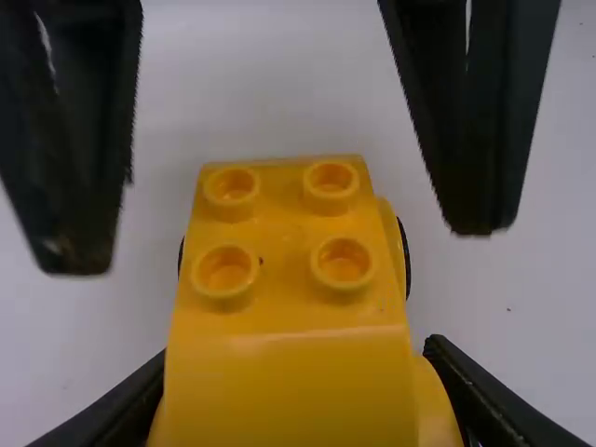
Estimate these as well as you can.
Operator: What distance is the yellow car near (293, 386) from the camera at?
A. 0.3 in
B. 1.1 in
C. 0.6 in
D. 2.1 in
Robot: D. 2.1 in
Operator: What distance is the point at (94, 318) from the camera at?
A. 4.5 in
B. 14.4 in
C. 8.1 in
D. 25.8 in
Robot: A. 4.5 in
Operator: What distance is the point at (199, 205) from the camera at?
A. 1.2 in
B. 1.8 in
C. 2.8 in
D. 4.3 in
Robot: C. 2.8 in
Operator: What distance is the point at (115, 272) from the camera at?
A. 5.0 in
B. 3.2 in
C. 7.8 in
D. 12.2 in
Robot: A. 5.0 in
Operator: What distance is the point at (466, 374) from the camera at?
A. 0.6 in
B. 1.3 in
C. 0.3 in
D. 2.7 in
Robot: D. 2.7 in
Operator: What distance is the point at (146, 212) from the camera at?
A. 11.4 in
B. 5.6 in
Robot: B. 5.6 in
